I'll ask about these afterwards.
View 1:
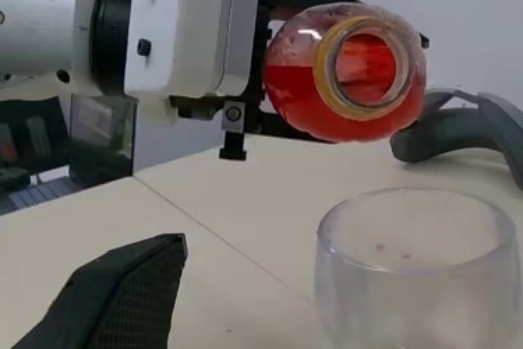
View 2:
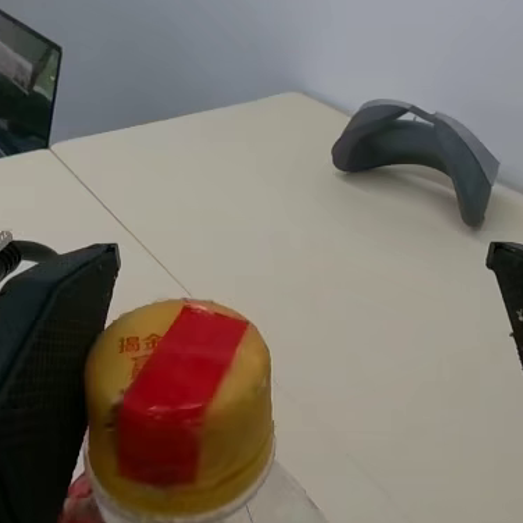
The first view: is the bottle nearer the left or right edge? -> right
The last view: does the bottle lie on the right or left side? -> left
